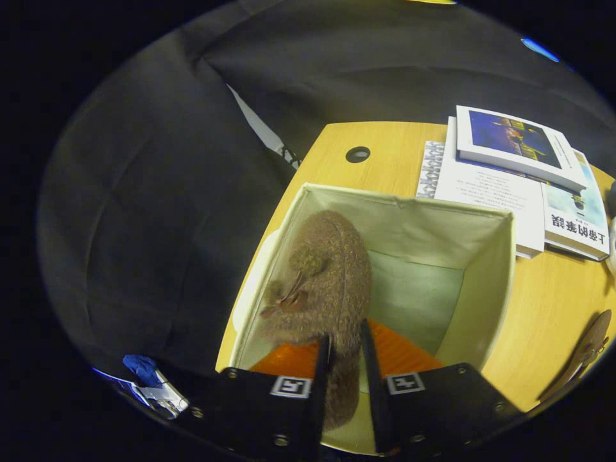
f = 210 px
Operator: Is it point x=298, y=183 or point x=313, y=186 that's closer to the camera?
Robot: Point x=313, y=186
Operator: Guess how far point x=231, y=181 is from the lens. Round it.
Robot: 73 cm
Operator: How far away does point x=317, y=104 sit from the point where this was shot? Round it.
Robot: 56 cm
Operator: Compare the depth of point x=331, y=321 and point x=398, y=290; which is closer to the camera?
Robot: Point x=331, y=321
